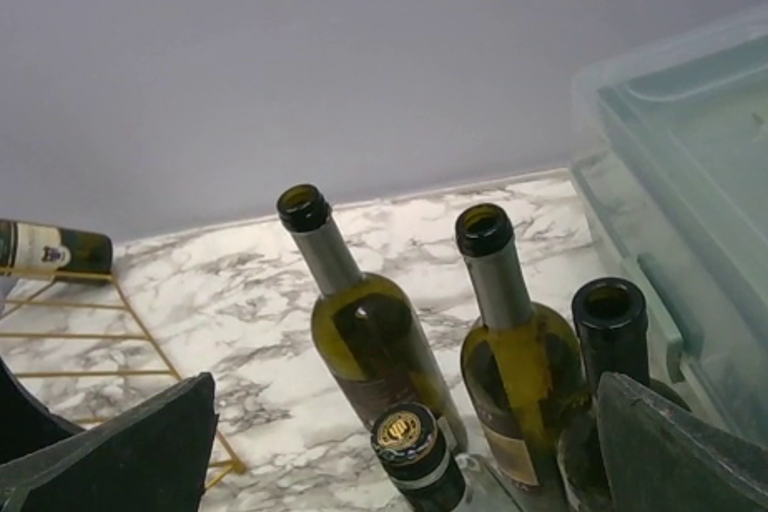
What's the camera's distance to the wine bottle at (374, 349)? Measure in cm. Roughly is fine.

43 cm

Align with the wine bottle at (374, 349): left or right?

Left

